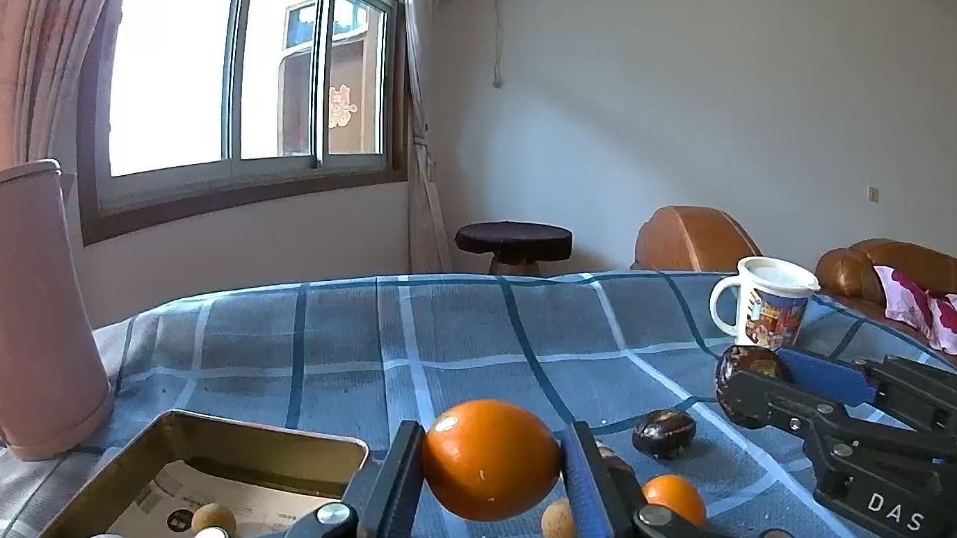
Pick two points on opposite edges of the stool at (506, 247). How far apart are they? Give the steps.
True span ≈ 58.3 cm
Opposite edges: (457, 245), (570, 251)
Apparent span = √((570 − 457)² + (251 − 245)²) = 113 px
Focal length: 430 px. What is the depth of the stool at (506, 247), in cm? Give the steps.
Depth = focal length × true span / apparent span = 430 × 58.3 / 113 = 221.8 cm
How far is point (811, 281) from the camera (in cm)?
37.1
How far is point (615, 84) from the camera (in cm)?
216.3
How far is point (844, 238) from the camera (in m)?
2.04
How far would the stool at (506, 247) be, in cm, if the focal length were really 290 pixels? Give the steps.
Depth = focal length × true span / apparent span = 290 × 58.3 / 113 = 149.6 cm
